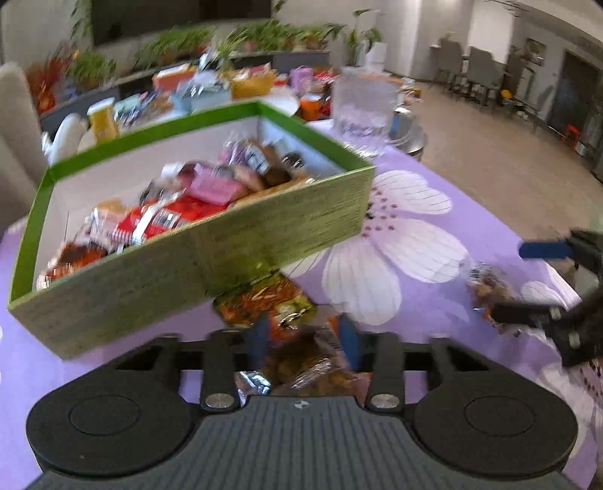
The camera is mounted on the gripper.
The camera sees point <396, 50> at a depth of 318.9 centimeters.
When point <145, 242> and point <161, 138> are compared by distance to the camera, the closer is point <145, 242>.
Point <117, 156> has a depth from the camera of 25.7 centimeters.
